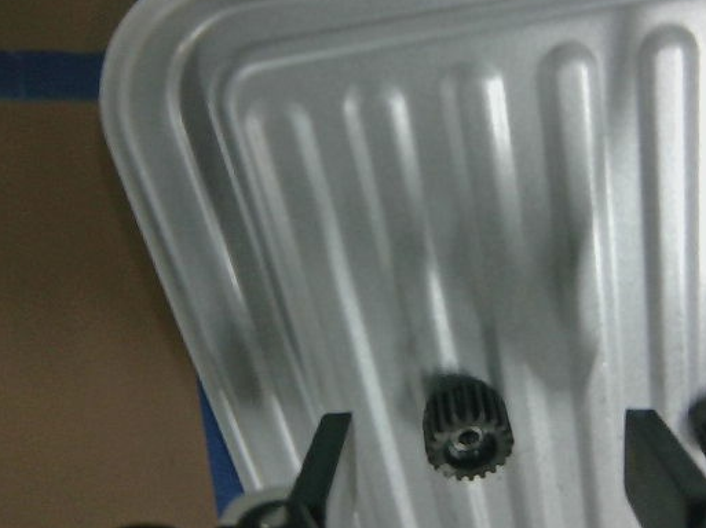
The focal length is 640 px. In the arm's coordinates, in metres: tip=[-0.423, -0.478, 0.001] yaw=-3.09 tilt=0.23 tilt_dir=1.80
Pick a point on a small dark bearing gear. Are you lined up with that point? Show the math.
Small dark bearing gear: pixel (467, 429)
Going straight down, the gripper lands at: (487, 440)
Error right in the picture ≈ -0.006 m
Error up in the picture ≈ 0.007 m
Picture right, in the arm's axes = (cos(yaw), sin(yaw)) = (cos(-3.09), sin(-3.09)) = (-0.999, -0.052)
Picture up, in the arm's axes = (-sin(yaw), cos(yaw)) = (0.052, -0.999)
Move = error right × picture right + error up × picture up = -0.006 × (-0.999, -0.052) + 0.007 × (0.052, -0.999) = (0.006, -0.007) m
New position = tip + move = (-0.423, -0.478) + (0.006, -0.007) = (-0.417, -0.485) m
Length of the move = √(0.006² + (-0.007)²) = 0.009 m
Lined up (within 0.02 m)? 0.009 < 0.02, so yes
